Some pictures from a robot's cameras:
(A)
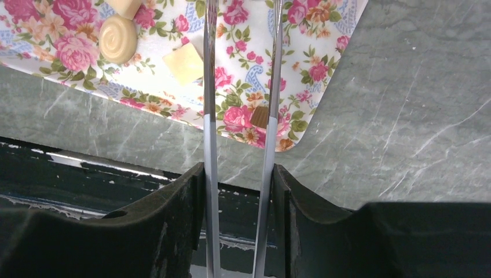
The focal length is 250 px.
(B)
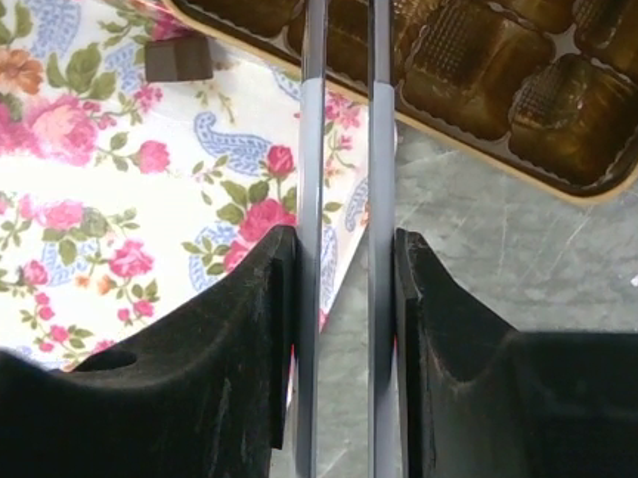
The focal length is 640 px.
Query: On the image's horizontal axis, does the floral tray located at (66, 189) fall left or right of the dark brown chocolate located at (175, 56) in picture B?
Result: left
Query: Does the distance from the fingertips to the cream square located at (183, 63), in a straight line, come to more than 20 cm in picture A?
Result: no
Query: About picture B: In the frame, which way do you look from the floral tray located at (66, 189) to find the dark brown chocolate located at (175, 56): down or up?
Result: up
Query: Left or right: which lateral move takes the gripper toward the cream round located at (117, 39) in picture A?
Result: left
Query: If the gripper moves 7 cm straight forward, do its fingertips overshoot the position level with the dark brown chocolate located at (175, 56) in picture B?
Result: no
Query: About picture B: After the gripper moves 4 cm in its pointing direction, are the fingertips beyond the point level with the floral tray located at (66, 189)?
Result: no
